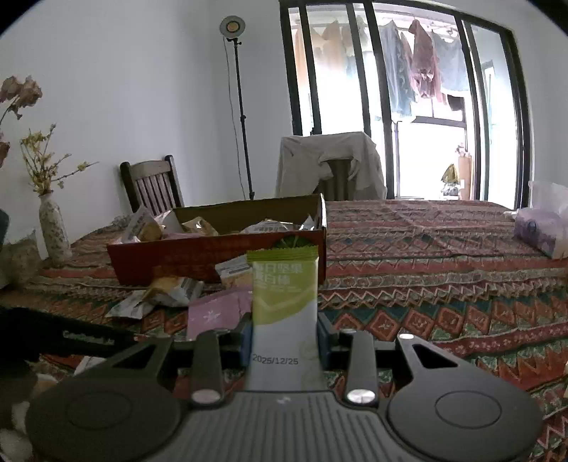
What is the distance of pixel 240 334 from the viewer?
0.334 ft

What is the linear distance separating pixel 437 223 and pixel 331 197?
32.33 inches

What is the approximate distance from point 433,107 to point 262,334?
13.524 ft

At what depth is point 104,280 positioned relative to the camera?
1.282ft

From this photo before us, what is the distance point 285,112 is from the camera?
185.9 cm

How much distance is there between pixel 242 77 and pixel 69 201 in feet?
5.350

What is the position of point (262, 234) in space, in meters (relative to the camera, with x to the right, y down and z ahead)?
(-0.026, -0.025, 0.306)

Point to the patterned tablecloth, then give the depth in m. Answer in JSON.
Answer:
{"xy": [444, 284], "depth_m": 0.284}

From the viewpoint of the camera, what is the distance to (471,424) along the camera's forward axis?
0.038m

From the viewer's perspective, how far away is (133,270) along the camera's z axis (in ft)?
1.158

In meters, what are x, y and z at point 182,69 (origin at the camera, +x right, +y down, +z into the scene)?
(-0.649, -1.181, 1.262)

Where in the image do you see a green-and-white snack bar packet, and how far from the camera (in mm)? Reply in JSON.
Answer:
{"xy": [284, 302], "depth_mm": 126}

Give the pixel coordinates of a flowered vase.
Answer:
(53, 231)

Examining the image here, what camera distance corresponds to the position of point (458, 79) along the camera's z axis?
6.636ft

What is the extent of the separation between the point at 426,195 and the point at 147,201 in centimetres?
364.2

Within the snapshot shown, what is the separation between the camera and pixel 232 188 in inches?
78.63

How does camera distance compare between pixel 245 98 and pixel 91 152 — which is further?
pixel 245 98

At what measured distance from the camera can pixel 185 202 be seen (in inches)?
57.26

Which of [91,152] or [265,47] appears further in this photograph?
[265,47]

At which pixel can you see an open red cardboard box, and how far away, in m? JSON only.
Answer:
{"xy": [213, 254], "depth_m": 0.323}
